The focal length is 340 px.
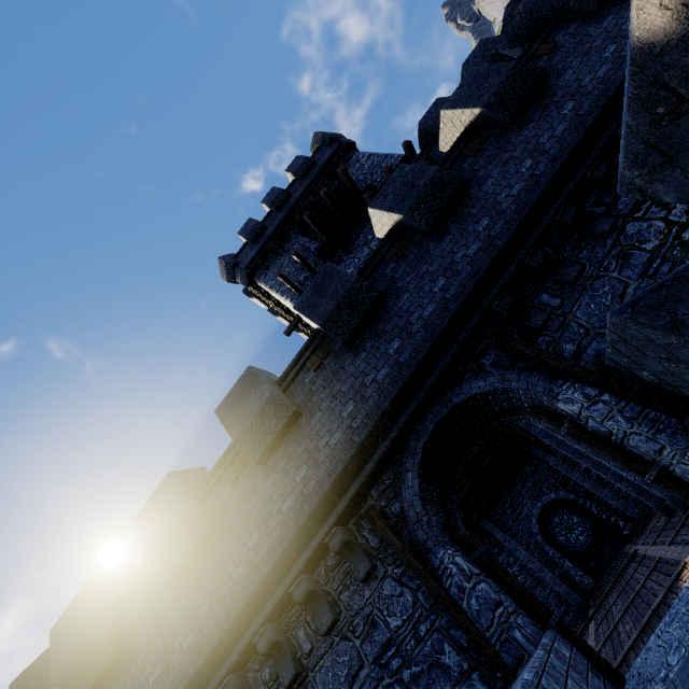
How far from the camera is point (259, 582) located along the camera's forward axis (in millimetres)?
5961

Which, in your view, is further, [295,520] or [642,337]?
[295,520]

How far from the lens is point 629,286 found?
5395 millimetres

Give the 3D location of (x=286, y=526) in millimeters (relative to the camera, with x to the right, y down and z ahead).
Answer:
(-1039, 3292, 6215)

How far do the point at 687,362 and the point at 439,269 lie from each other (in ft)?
13.5

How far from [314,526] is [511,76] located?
10098mm

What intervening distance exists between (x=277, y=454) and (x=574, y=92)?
960 centimetres

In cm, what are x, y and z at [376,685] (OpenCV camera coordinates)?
(45, 485, 490)

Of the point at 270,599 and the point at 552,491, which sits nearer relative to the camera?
the point at 270,599

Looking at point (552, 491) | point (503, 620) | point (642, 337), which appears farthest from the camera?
point (552, 491)

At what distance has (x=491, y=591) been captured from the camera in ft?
15.5

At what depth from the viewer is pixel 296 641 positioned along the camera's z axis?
574 cm

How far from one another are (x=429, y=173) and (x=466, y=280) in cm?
278

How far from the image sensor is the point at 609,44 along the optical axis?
7094mm

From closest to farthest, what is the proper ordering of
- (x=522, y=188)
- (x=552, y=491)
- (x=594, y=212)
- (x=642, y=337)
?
(x=642, y=337), (x=594, y=212), (x=522, y=188), (x=552, y=491)

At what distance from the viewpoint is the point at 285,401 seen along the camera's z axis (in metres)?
7.09

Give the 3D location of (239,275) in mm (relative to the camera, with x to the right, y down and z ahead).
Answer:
(-6256, -4138, 20531)

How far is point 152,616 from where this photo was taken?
6.96m

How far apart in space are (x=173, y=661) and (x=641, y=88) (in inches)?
376

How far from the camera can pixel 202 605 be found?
253 inches

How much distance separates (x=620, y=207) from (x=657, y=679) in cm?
668

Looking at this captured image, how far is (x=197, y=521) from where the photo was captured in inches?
274

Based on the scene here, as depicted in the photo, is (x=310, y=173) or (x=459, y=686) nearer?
(x=459, y=686)
